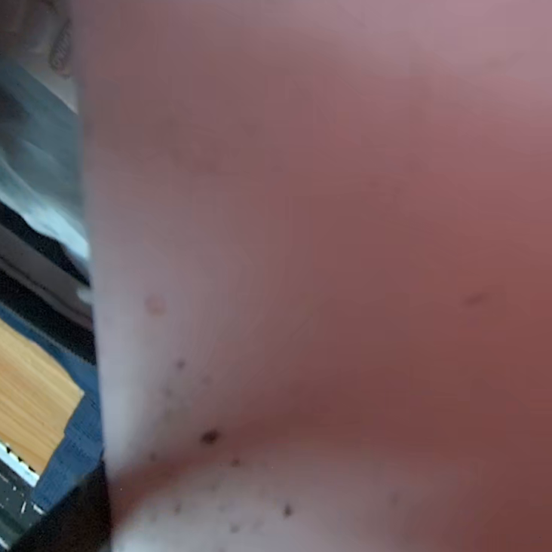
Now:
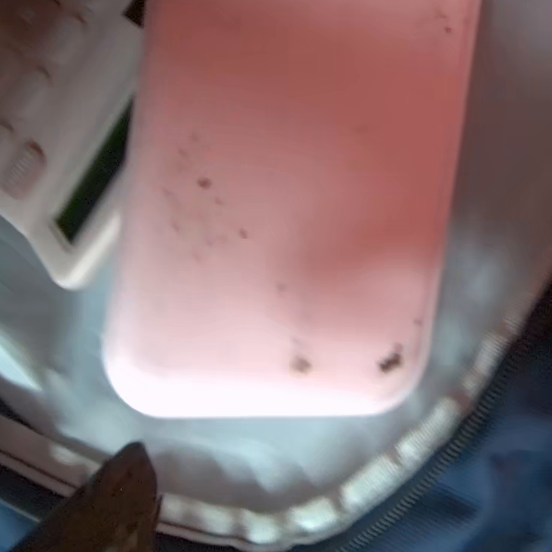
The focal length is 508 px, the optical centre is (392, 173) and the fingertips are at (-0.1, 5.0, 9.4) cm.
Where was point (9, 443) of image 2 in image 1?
[76, 302]
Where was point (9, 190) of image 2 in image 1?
[57, 69]
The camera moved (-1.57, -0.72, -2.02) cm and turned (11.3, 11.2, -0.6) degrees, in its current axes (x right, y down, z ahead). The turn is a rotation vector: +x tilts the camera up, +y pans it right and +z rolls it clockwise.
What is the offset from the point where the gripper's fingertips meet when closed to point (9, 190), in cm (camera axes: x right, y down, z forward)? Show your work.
Match in image 1: (57, 69)
Lens distortion: small
Without the rotation = (57, 69) rotated by (-11.3, -11.2, 0.6) degrees = (-97, 158)
Parallax in x = -97 - 9 = -106 px
Pixels from centre = -97 - 392 = -489 px
Depth = (focal length * move right - pixels from centre * move ahead) / parallax = (508 * (-1.57) - (-489) * (-2.02)) / (-106) = (-797.56 - 987.78) / (-106) = -1785.34 / (-106) = 16.8 cm
Right of the camera = (x - centre x) * depth / focal length = (9 - 392) * 16.8 / 508 = -12.7 cm
Down from the camera = (y - centre y) * depth / focal length = (190 - 173) * 16.8 / 508 = 0.6 cm
Offset = (right, down, depth) - fingertips = (-12.7, 0.6, 16.8) - (-0.1, 5.0, 9.4) = (-12.6, -4.4, 7.4) cm
Between the fingers? no
